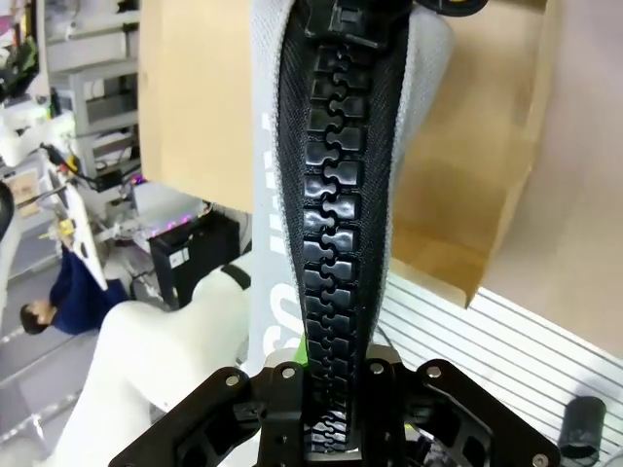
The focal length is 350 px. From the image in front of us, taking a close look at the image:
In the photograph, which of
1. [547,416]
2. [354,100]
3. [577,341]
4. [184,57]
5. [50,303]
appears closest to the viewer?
[354,100]

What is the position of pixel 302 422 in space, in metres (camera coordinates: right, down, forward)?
(-0.002, 0.050, 0.088)

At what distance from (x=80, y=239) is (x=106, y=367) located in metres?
1.75

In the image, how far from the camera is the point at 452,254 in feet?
1.05

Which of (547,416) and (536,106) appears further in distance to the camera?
(547,416)

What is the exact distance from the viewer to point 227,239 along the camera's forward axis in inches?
76.98

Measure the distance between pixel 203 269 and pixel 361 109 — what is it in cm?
197.1

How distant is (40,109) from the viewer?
1763mm

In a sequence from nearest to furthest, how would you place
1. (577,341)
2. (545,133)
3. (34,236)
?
(545,133)
(577,341)
(34,236)

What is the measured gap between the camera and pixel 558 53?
196 millimetres

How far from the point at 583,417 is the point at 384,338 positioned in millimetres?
389

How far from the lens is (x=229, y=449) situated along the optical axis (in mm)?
95

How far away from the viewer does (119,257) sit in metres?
2.04

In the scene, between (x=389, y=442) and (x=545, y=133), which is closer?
(x=389, y=442)

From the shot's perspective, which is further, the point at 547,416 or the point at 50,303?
the point at 50,303

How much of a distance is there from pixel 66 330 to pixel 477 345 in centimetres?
249.0

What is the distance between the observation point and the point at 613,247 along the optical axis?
221 millimetres

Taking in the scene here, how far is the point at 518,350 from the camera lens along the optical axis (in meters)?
0.46

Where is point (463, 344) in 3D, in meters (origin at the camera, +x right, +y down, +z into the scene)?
(0.247, 0.170, 0.524)

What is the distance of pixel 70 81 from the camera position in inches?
49.49

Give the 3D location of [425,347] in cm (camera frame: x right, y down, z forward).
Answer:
(20.0, 18.8, 58.0)

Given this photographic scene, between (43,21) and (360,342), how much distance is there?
1785 mm

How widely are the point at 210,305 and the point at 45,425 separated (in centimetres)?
320.6
